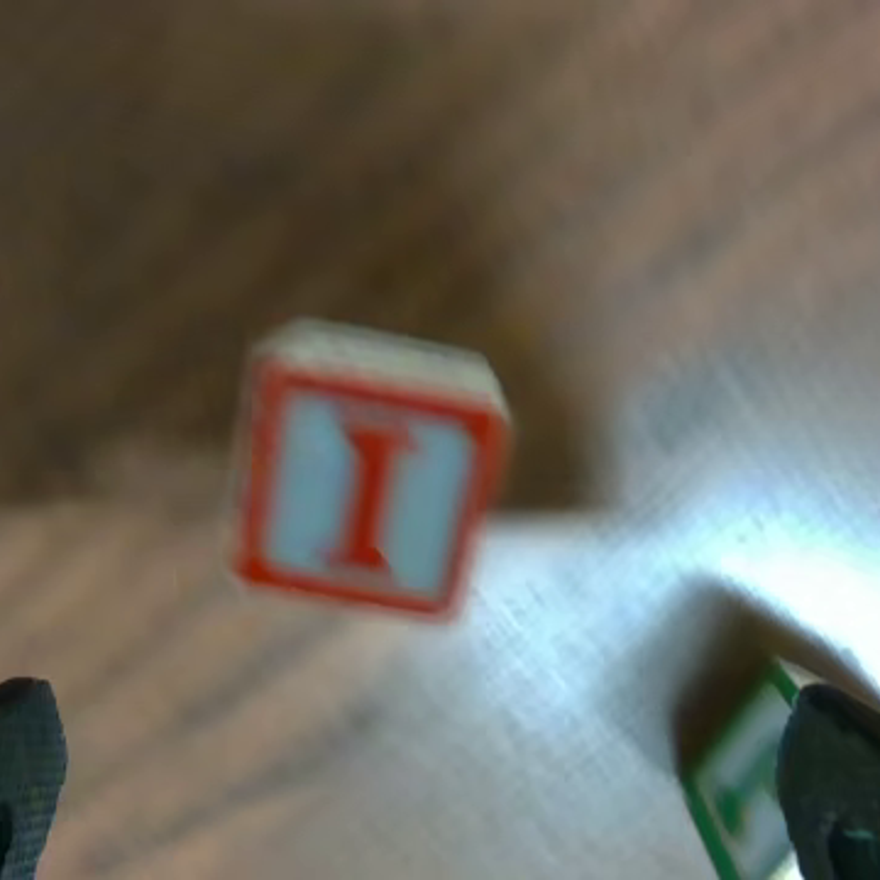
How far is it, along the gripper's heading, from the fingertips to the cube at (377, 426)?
0.014 metres
